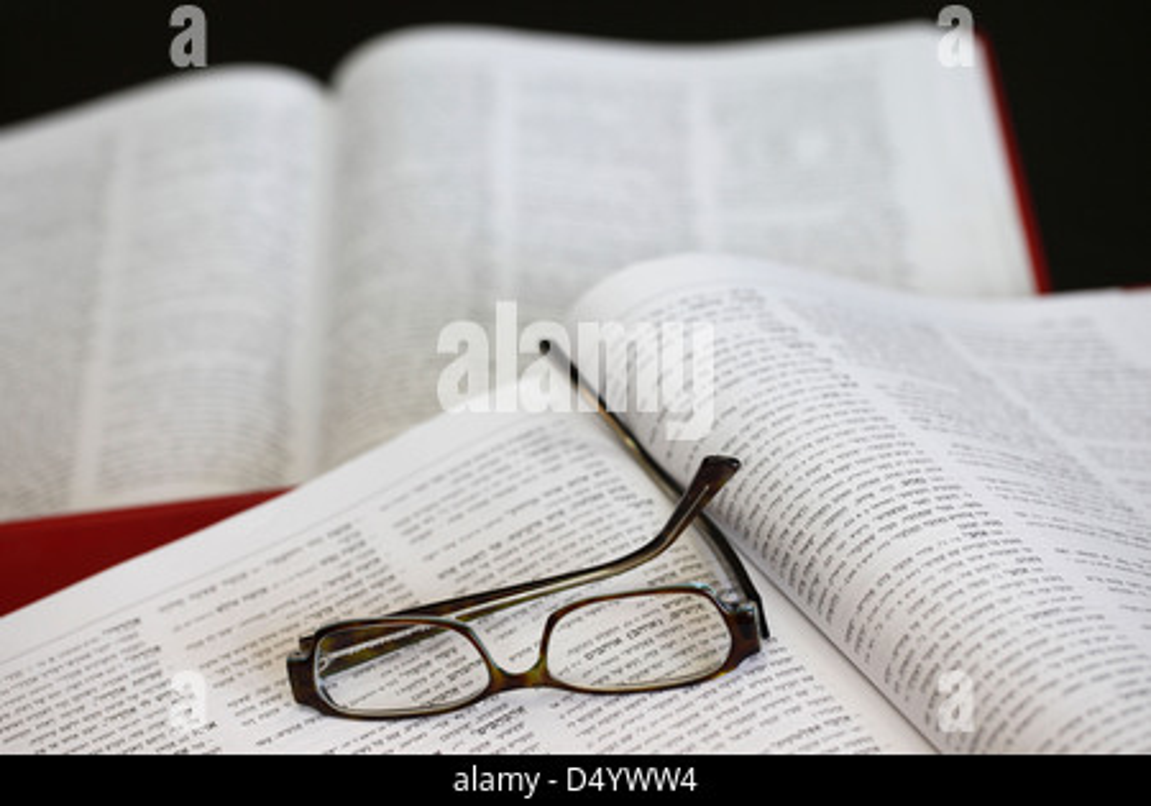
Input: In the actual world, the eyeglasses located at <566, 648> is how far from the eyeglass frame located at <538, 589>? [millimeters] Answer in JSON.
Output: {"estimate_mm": 19}
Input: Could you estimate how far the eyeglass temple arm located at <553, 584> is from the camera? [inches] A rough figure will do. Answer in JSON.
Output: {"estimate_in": 19}
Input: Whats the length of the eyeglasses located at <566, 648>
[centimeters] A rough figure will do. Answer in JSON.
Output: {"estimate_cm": 13}
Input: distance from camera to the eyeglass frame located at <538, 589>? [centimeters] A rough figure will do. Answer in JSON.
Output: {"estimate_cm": 48}
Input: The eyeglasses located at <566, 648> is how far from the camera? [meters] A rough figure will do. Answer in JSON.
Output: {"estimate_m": 0.48}
